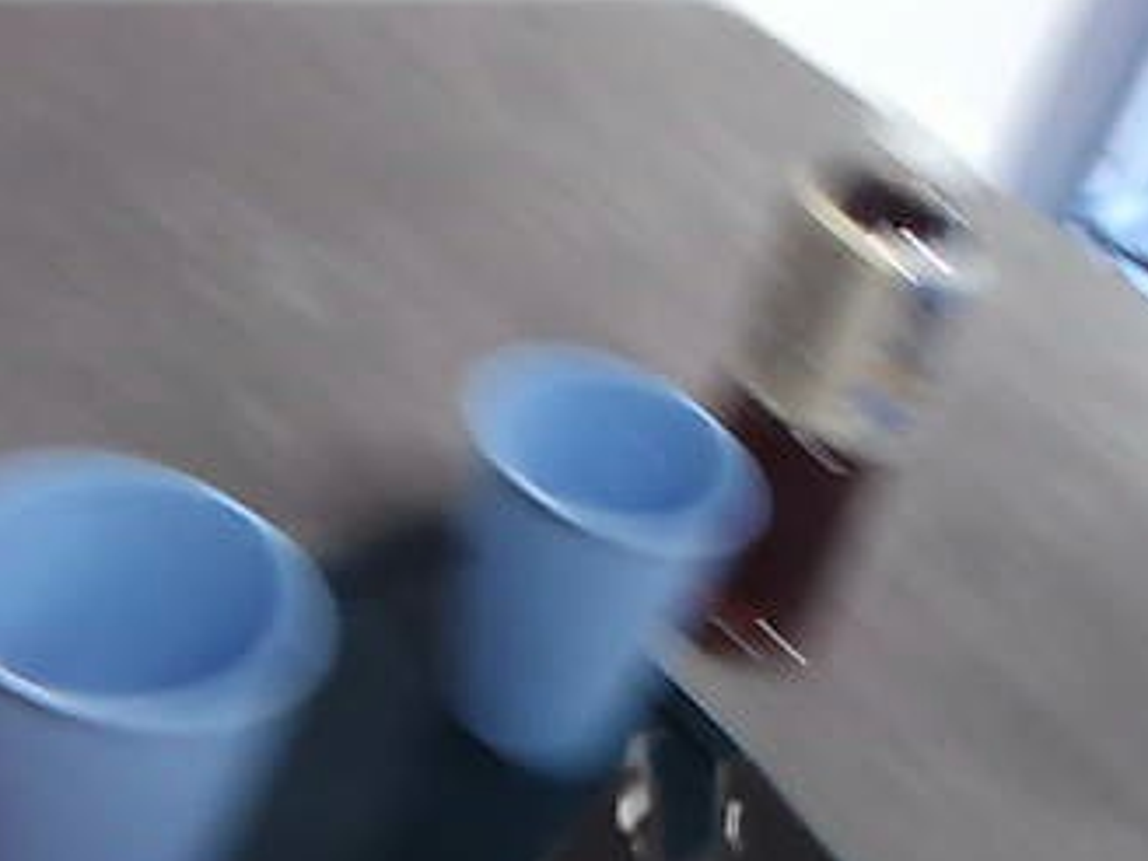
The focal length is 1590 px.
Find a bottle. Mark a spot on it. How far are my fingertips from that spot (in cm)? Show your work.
Where the fingertips would meet: pixel (703, 814), depth ≈ 12.3 cm
Bottle: pixel (869, 271), depth ≈ 49.9 cm
Ahead = object depth − fingertip depth = 49.9 − 12.3 = 37.6 cm
Right of the fingertips ≈ 5.5 cm
Down from the fingertips ≈ -8.1 cm
Distance = √(ahead² + right² + down²) = √(37.6² + 5.5² + (-8.1)²) = 38.9 cm
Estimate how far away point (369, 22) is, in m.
0.97
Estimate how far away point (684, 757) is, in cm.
55.0
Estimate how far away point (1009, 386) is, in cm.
87.4
